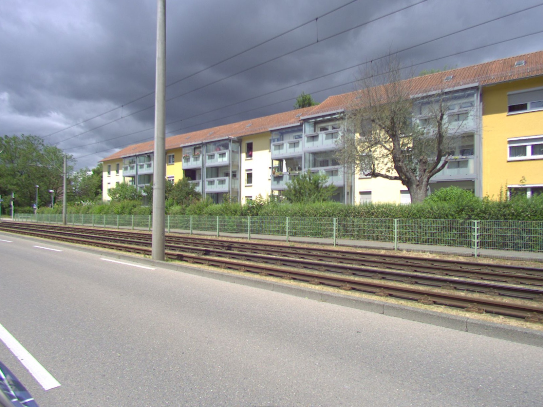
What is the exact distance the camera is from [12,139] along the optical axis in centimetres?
6976

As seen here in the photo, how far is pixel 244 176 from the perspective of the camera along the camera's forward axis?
3392 cm

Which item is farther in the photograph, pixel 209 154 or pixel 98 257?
pixel 209 154

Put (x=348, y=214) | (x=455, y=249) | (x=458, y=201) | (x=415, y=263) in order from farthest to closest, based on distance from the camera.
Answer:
(x=348, y=214)
(x=458, y=201)
(x=455, y=249)
(x=415, y=263)

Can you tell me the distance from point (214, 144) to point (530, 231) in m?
29.2

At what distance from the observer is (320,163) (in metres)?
27.2

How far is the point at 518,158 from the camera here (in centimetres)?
1927

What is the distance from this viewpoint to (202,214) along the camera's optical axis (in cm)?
2334

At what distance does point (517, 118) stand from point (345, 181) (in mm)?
10264

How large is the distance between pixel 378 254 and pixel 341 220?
516 centimetres

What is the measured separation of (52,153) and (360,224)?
84281mm

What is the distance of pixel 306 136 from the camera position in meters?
25.2

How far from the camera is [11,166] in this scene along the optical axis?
2686 inches

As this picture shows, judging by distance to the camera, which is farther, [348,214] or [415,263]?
[348,214]

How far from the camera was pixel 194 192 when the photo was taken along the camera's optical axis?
2920 centimetres

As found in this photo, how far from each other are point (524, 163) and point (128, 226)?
29853 mm

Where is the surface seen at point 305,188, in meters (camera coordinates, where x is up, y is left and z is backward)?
(0.88, -2.03, -20.13)

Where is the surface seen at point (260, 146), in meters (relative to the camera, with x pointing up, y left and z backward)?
(5.41, 1.13, -32.70)

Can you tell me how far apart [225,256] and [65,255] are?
16.3 ft

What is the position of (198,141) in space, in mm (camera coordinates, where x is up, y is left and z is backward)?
(6920, 8380, -38690)

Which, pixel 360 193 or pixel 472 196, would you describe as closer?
pixel 472 196

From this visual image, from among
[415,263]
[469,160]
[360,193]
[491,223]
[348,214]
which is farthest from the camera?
[360,193]

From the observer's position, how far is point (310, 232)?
57.8 ft
